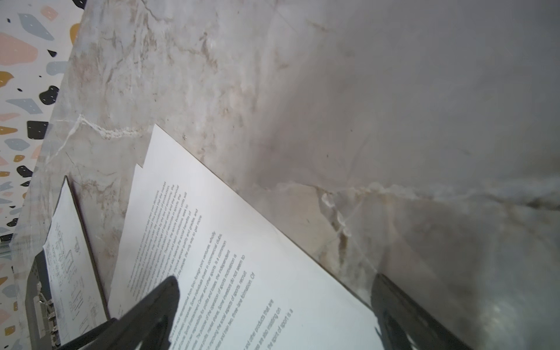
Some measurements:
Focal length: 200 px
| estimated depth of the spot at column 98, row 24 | 0.263 m. |
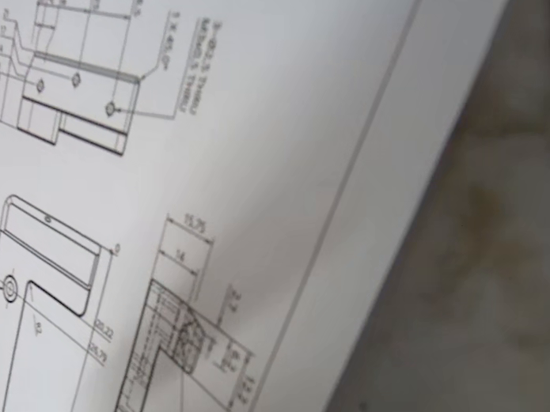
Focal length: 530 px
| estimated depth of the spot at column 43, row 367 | 0.125 m. |
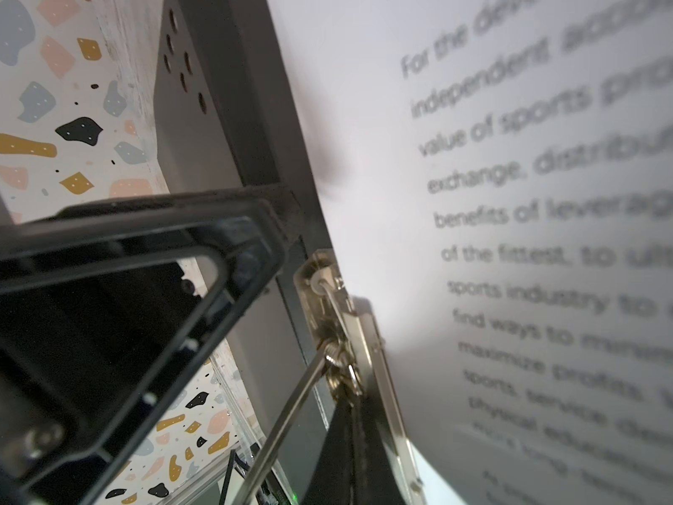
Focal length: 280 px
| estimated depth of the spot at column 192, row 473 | 0.666 m. |
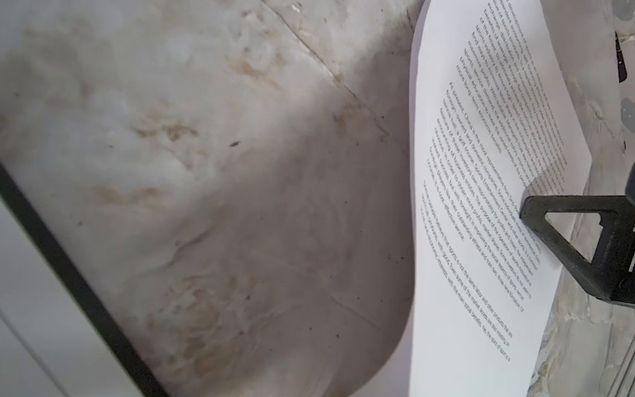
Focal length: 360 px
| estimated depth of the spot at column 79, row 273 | 0.095 m. |
